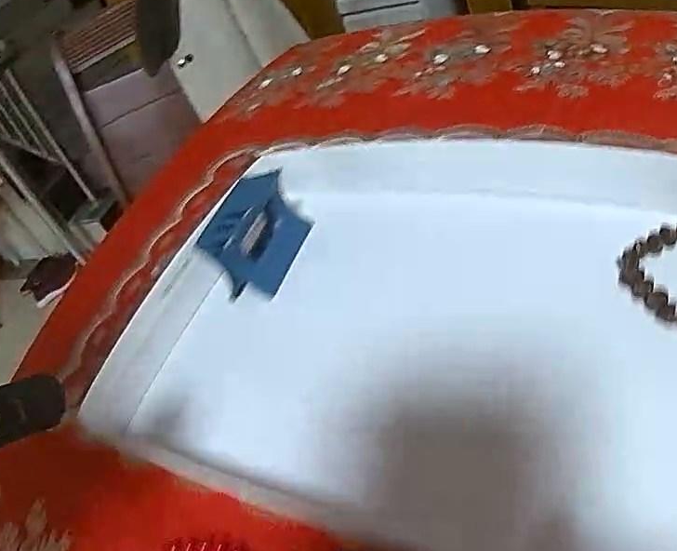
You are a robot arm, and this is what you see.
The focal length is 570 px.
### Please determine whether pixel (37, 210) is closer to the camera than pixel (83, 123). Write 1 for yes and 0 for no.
0

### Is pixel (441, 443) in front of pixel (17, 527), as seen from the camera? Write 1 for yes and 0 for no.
1

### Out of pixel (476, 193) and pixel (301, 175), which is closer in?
pixel (476, 193)

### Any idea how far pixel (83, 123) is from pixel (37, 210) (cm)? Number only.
135.9

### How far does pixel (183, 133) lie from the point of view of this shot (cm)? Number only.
101.1

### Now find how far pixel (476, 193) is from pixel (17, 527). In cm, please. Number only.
34.8

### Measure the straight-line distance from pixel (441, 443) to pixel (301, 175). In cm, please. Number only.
22.3

